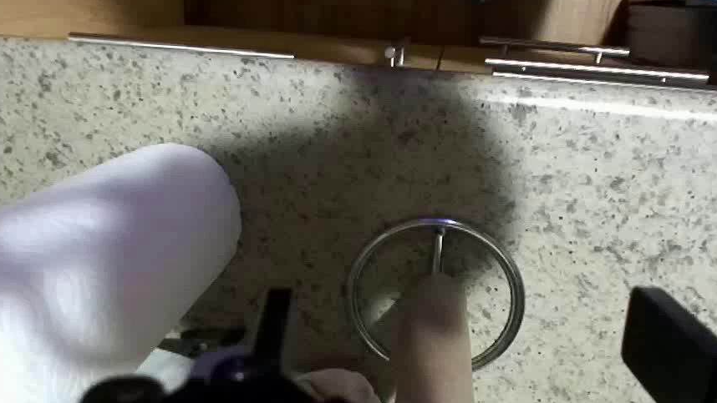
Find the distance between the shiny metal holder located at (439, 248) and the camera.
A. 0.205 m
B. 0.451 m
B
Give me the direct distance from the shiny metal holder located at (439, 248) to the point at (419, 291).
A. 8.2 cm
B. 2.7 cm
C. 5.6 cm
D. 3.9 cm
D
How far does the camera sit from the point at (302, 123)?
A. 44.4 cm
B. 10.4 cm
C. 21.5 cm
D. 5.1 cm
A
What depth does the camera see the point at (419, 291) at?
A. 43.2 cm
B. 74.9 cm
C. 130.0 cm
A
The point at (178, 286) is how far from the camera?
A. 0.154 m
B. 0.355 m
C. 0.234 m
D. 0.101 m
B
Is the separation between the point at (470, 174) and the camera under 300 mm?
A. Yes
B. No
B
